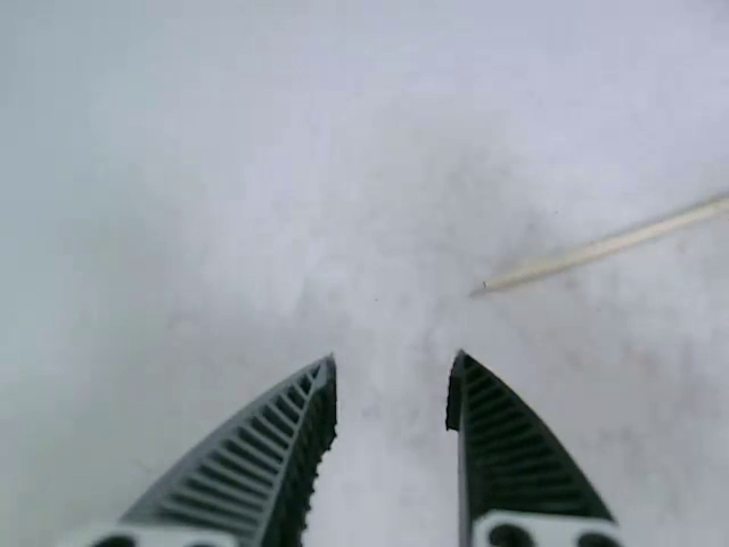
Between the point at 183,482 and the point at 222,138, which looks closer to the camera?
the point at 183,482

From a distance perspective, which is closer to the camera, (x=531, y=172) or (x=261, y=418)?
(x=261, y=418)

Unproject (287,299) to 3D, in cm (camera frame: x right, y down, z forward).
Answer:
(-2.2, 1.1, 17.7)

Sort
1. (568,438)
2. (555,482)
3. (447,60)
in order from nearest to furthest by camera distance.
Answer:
(555,482) → (568,438) → (447,60)

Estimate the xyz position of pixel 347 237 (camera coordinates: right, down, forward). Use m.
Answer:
(-0.002, -0.010, 0.183)

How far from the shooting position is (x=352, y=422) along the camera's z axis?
0.535 ft

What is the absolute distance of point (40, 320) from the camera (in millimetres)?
179

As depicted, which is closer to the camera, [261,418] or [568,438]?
[261,418]

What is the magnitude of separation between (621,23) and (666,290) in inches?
4.29

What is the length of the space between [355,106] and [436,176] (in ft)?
0.14

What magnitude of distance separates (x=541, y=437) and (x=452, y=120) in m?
0.13

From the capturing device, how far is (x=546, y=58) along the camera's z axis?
0.20 meters

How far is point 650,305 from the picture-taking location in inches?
6.75

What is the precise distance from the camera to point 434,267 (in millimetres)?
178

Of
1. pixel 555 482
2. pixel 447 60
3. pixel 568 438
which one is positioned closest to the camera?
pixel 555 482

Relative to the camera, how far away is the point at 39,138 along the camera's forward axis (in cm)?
20.2

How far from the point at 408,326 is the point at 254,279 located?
0.06m

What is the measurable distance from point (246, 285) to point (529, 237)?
9.9 cm

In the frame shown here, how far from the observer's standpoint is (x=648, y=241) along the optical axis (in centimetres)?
17.8

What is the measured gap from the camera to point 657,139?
0.621ft

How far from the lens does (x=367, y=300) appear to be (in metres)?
0.17

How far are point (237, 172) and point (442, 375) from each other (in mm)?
104

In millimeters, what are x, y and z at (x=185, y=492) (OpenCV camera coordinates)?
(-27, 36, 84)
